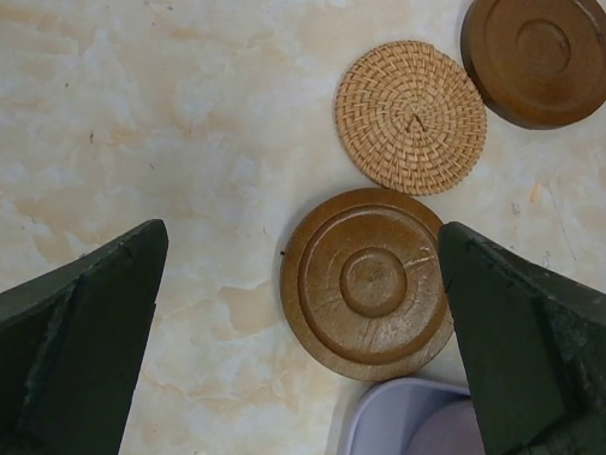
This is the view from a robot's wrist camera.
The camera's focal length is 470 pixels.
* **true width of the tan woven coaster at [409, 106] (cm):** 9.9
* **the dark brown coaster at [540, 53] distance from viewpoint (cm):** 31.2
